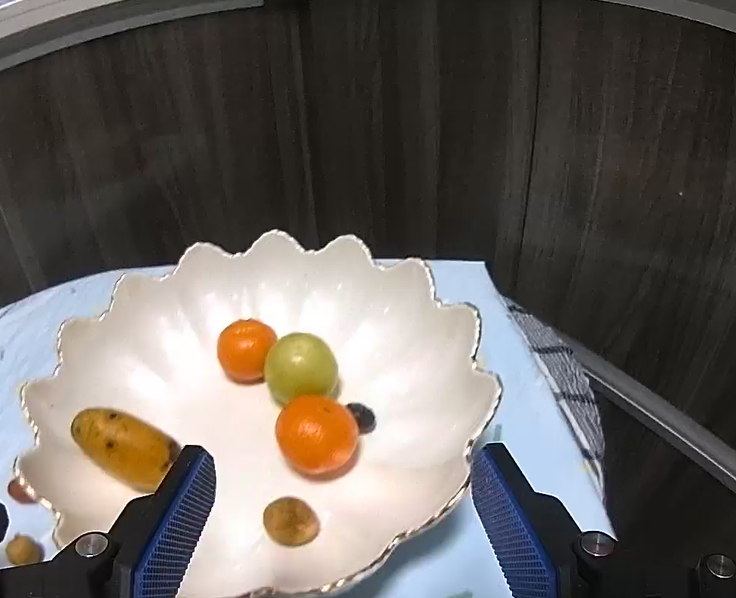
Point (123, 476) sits 0.223 meters from the camera.
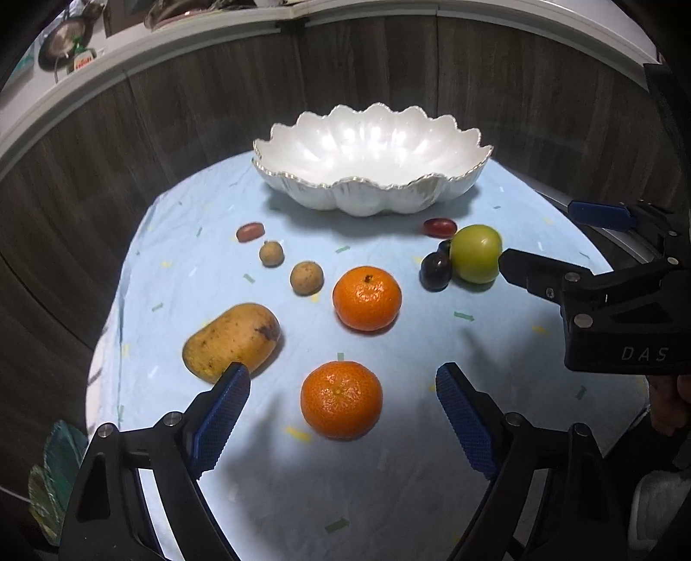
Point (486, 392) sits 0.146 meters from the camera.
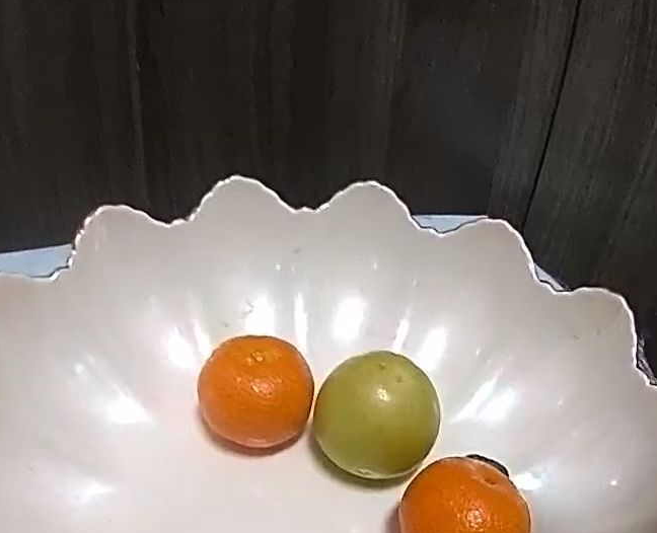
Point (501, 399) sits 0.265 meters from the camera.
